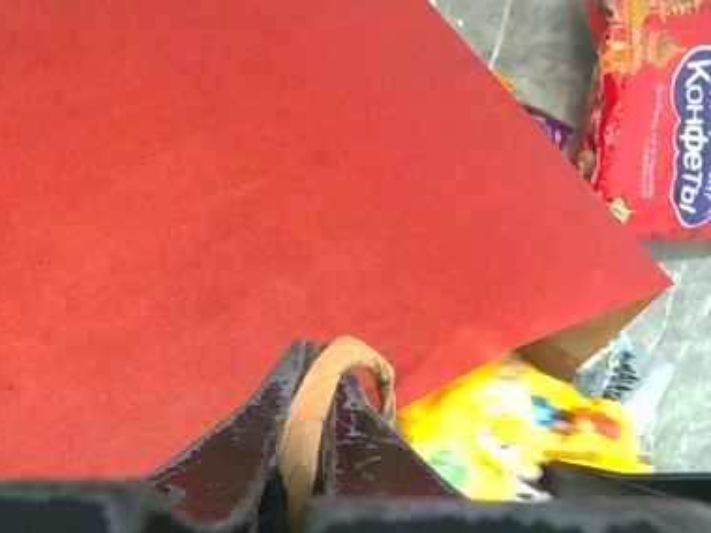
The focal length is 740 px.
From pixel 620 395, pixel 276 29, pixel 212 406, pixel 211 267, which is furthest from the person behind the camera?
pixel 620 395

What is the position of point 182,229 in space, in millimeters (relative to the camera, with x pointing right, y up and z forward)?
(-43, 9, 184)

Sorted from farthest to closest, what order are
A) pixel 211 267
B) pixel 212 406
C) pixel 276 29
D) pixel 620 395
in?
1. pixel 620 395
2. pixel 276 29
3. pixel 211 267
4. pixel 212 406

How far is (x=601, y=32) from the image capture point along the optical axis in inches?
18.94

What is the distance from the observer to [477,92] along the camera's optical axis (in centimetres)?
26.0

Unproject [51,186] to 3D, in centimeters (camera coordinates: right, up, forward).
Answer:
(-7.7, 2.0, 18.6)

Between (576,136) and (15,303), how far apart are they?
0.46 m

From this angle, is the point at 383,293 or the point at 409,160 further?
the point at 409,160

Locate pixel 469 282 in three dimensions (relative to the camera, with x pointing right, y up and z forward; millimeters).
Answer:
(29, -4, 187)

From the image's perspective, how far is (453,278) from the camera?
18.7 cm

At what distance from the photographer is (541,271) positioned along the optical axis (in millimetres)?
202

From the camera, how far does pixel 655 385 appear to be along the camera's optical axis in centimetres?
52.8

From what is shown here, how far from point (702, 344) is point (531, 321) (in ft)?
1.62

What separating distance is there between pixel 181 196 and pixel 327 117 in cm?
5.5

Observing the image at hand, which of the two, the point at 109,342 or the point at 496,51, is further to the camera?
the point at 496,51

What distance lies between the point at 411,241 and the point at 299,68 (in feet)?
0.25

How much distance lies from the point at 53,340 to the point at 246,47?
11.7cm

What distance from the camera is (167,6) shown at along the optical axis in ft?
0.79

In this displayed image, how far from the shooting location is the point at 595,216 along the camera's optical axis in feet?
0.76

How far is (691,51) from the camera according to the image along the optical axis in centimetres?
50.4

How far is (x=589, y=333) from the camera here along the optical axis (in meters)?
0.25

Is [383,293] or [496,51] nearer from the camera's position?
[383,293]
